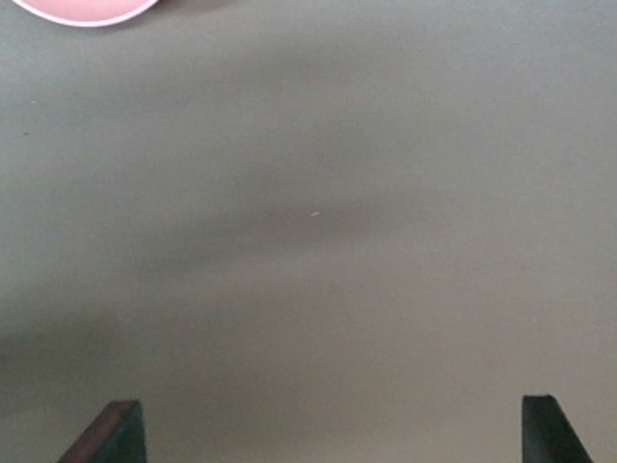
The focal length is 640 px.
how far away is the spot at pixel column 67, row 180 from the camera in this shot
Tell me briefly.
Answer: Somewhere near 46.4 cm.
Quick one: depth of the spot at pixel column 228, row 319? Tell me briefly.
Answer: 48.8 cm or so.
Is the spot at pixel column 362, row 110 at less than 20 cm from the camera?
Answer: No
Tell me if the spot at pixel column 357, row 93 is farther away than the spot at pixel column 314, row 405.
Answer: No
